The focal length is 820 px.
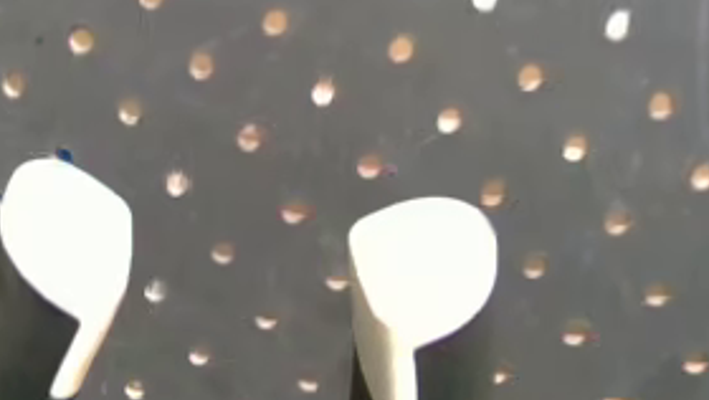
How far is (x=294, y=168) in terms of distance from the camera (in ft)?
0.577

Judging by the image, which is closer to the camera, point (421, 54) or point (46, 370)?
point (46, 370)

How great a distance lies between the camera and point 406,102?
174mm

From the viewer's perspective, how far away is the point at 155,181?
0.174 metres

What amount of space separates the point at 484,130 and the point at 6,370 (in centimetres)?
12.3

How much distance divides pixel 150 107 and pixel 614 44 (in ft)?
0.306

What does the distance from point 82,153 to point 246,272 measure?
0.045m

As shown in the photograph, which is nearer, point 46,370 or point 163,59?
point 46,370

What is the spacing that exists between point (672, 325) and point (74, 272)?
0.153 metres

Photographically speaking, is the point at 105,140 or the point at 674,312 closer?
the point at 105,140

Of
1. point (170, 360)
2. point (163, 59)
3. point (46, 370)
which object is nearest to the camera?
point (46, 370)

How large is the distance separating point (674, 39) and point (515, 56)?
0.098ft

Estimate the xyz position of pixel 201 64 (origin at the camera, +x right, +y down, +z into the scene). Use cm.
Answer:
(-3.2, -2.8, 16.8)

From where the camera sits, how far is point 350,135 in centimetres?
17.5

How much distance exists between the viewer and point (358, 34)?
0.554ft

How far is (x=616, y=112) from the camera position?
0.585ft

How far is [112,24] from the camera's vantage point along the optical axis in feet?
0.536

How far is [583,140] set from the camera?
0.589 feet

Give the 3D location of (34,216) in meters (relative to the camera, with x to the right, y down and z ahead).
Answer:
(-0.030, 0.002, 0.072)

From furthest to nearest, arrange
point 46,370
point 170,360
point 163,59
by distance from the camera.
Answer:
point 170,360 > point 163,59 > point 46,370

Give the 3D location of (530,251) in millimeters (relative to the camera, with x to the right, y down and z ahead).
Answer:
(36, 11, 186)

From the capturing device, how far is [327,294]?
185mm

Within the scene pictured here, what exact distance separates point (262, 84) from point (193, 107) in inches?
0.60
